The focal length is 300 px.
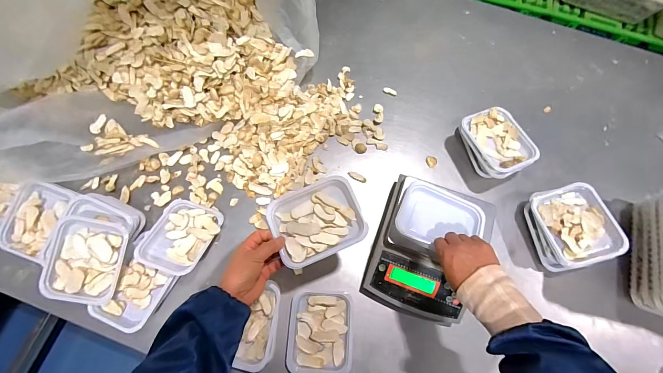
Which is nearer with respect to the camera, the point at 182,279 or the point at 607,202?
the point at 182,279

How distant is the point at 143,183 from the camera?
2.122 feet

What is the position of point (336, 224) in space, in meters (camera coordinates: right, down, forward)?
(0.007, 0.061, 0.486)

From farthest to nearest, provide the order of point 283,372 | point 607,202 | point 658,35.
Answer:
1. point 658,35
2. point 607,202
3. point 283,372

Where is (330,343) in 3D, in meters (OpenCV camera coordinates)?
(-0.001, 0.299, 0.570)

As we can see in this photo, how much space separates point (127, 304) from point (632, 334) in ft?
3.22

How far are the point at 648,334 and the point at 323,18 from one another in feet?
3.28

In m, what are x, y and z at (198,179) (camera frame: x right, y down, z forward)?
(-0.291, -0.016, 0.655)

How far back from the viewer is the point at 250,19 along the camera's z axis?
2.151ft

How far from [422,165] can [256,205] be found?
0.38 metres

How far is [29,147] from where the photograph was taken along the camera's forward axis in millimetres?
554

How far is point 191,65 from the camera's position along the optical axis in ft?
2.01

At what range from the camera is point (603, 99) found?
29.58 inches

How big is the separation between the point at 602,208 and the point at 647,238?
0.448 feet

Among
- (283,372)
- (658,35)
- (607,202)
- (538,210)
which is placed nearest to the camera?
(283,372)

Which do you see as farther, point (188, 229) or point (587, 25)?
point (587, 25)

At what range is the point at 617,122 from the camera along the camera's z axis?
2.411 feet

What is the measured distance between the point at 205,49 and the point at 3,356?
62.04 inches

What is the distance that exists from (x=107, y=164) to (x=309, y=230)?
18.25 inches

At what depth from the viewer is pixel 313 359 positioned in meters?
0.56

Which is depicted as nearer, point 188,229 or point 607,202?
point 188,229

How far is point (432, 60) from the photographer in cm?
77.1

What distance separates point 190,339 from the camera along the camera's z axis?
37.2cm
